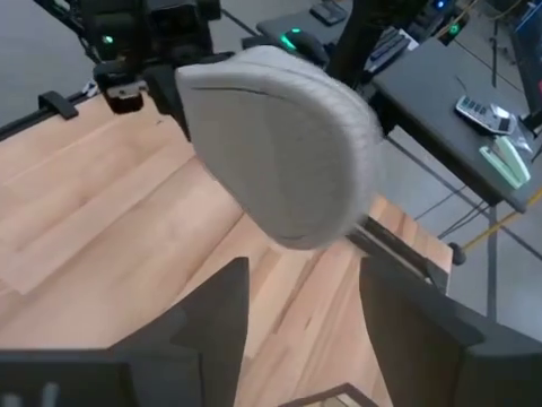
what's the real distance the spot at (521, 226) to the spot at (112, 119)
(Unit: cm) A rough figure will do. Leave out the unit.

350

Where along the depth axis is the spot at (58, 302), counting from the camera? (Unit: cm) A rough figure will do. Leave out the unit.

44

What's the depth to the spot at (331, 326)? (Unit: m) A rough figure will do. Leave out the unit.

0.59

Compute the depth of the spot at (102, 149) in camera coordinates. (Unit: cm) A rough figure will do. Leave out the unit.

59

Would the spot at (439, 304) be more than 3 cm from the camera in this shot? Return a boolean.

true

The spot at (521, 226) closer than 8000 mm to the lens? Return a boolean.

true

